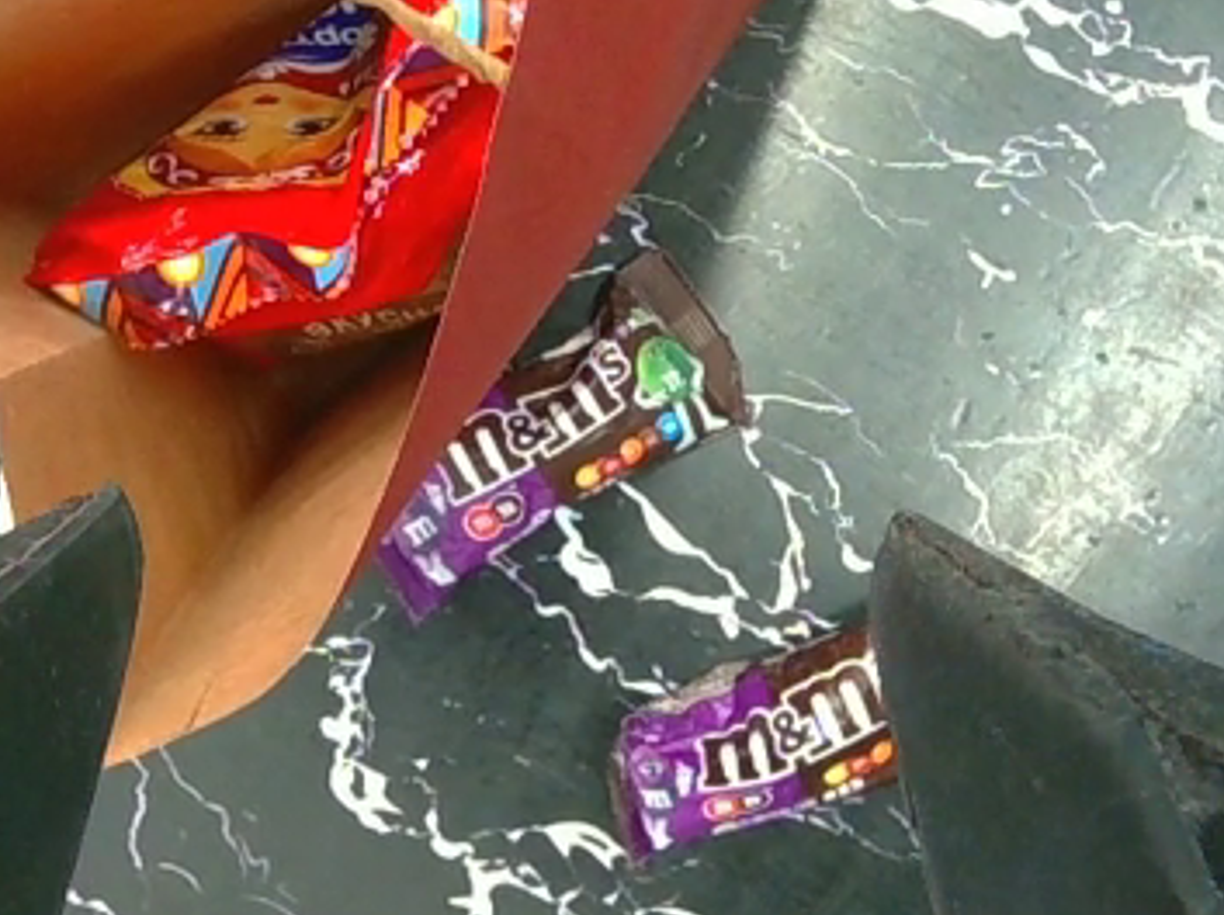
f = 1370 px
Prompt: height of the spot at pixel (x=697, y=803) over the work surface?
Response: approximately 27 mm

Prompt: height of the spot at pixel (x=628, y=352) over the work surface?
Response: approximately 21 mm

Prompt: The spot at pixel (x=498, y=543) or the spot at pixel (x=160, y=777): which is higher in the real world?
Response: the spot at pixel (x=498, y=543)

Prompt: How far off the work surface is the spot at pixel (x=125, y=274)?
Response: approximately 200 mm

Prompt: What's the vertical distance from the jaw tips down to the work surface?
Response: approximately 298 mm

